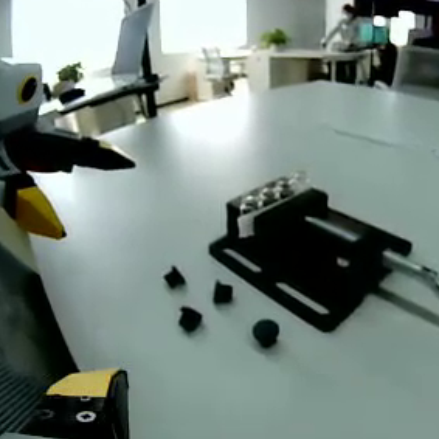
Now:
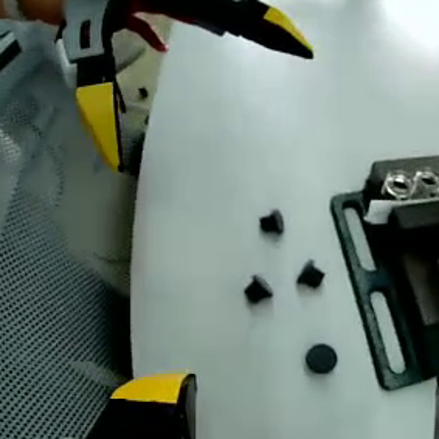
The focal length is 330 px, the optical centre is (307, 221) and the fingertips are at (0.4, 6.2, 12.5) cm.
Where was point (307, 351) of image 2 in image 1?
[252, 332]
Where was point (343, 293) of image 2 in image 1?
[252, 294]
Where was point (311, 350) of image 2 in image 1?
[255, 328]
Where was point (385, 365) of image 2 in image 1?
[314, 315]
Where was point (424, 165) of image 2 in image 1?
[261, 189]
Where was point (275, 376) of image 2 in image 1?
[238, 365]
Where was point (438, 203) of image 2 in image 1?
[282, 204]
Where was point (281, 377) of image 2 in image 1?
[243, 363]
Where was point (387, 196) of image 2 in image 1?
[246, 211]
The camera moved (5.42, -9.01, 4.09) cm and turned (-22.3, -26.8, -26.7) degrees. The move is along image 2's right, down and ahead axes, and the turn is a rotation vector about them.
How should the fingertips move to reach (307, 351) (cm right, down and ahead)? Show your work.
In image 1: (252, 332)
Lens distortion: small
Corrected for the turn = (252, 332) rotated by (22.3, 26.8, 26.7) degrees = (392, 203)
Disparity in y = 203 - 351 = -148 px
Pixels from centre = 203 - 221 = -18 px
Depth = (focal length · move down - pixels from centre · move ahead) / disparity = (330 · (-9.01) - (-18) · 4.09) / (-148) = (-2973.3 - (-73.62)) / (-148) = -2899.68 / (-148) = 19.6 cm
Right of the camera ≈ 0.0 cm
Down from the camera ≈ 8.2 cm
Offset = (right, down, depth) - fingertips = (0.0, 8.2, 19.6) - (0.4, 6.2, 12.5) = (-0.4, 2.0, 7.1) cm
Is that point where the fingertips would close? no
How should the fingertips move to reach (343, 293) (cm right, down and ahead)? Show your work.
In image 1: (252, 294)
Lens distortion: small
Corrected for the turn = (252, 294) rotated by (22.3, 26.8, 26.7) degrees = (409, 170)
Disparity in y = 170 - 293 = -123 px
Pixels from centre = 170 - 221 = -51 px
Depth = (focal length · move down - pixels from centre · move ahead) / disparity = (330 · (-9.01) - (-51) · 4.09) / (-123) = (-2973.3 - (-208.59)) / (-123) = -2764.71 / (-123) = 22.5 cm
Right of the camera = (x - centre x) · depth / focal length = (343 - 307) · 22.5 / 330 = 2.5 cm
Down from the camera = (y - centre y) · depth / focal length = (293 - 221) · 22.5 / 330 = 4.9 cm
Offset = (right, down, depth) - fingertips = (2.5, 4.9, 22.5) - (0.4, 6.2, 12.5) = (2.1, -1.3, 10.0) cm
Is that point where the fingertips would close? no
